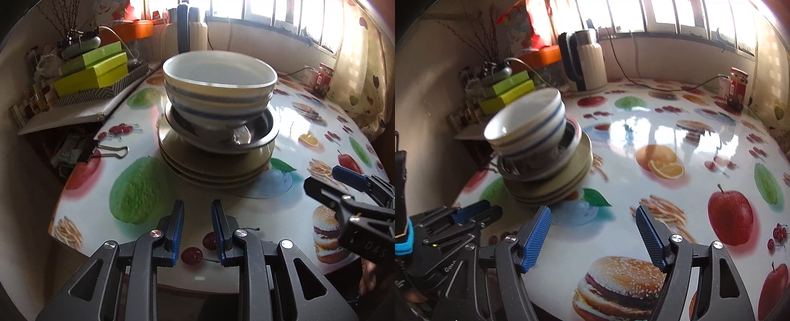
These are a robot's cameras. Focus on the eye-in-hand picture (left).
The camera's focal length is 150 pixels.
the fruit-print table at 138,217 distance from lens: 14.3 cm
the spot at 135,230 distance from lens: 13.5 cm
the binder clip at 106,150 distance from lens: 20.5 cm
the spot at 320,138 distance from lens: 22.6 cm
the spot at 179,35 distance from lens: 28.4 cm
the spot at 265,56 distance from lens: 51.5 cm
